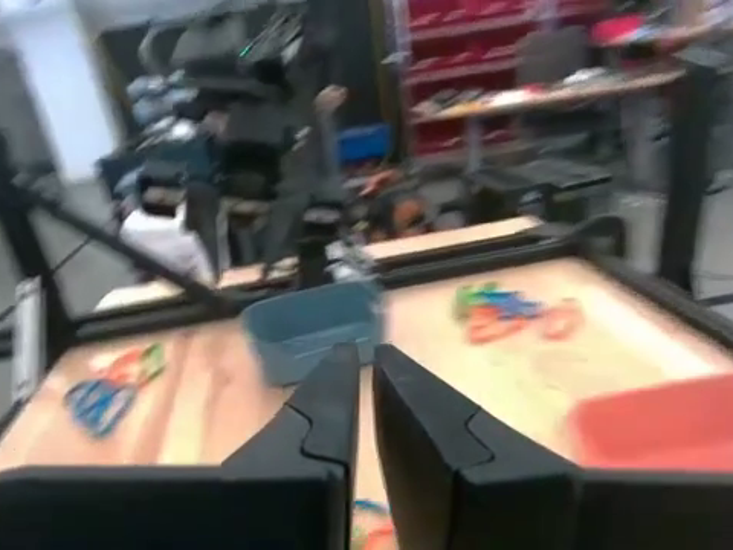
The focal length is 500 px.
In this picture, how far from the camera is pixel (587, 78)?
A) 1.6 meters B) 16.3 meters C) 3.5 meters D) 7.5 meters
C) 3.5 meters
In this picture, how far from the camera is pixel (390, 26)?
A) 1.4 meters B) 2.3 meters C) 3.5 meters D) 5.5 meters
C) 3.5 meters
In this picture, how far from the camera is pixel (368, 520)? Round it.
0.4 meters.
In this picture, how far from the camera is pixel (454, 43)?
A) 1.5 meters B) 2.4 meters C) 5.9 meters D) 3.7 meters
D) 3.7 meters
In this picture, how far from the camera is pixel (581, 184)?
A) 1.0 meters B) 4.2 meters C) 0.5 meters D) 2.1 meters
D) 2.1 meters
